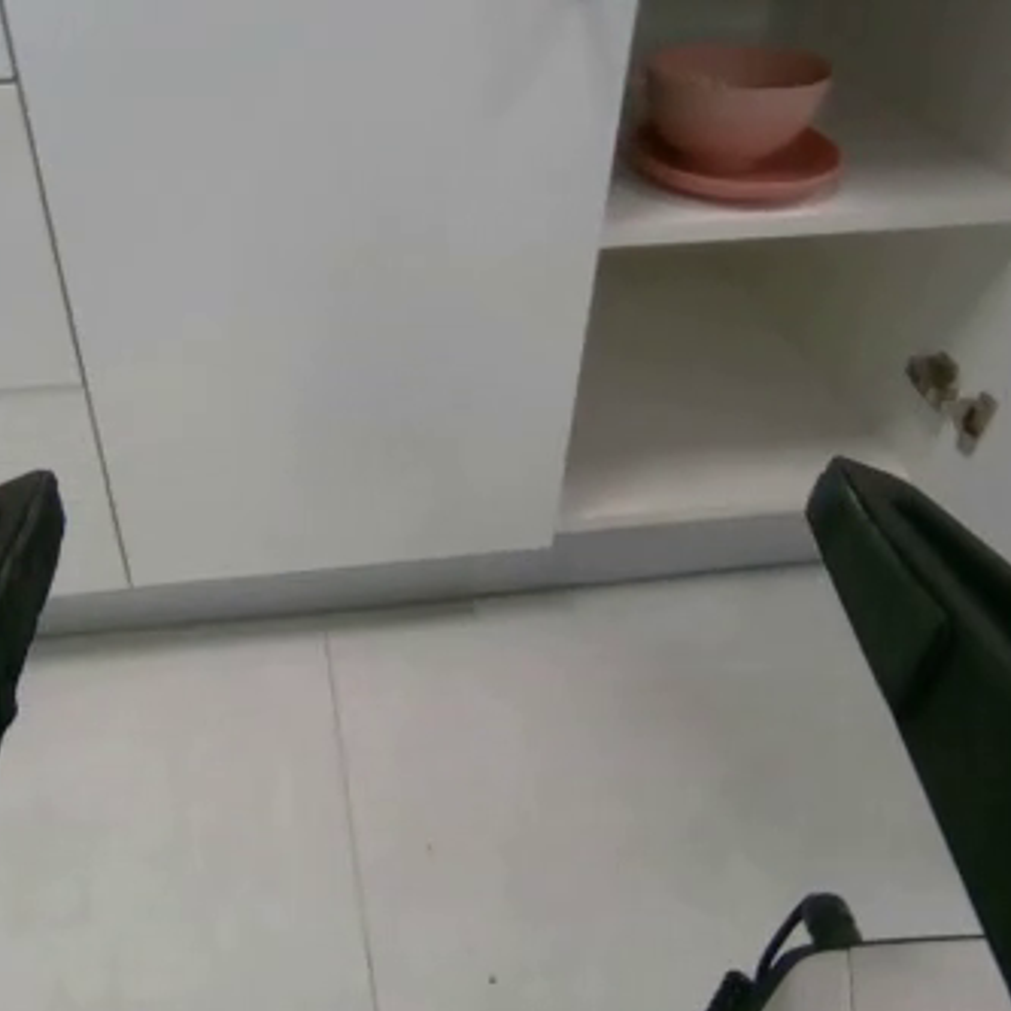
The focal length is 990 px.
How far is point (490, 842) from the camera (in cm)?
81.1
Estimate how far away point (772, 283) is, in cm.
111.0
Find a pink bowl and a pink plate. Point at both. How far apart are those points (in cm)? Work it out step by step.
Pink bowl: at (736, 95), depth ≈ 74.5 cm
Pink plate: at (796, 171), depth ≈ 78.2 cm
Gap across the image ≈ 7.6 cm
Depth gap = 78.2 - 74.5 = 3.7 cm
Distance = √(gap across the image² + depth gap²) = √(7.6² + 3.7²) = 8.5 cm
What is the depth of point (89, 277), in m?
0.69
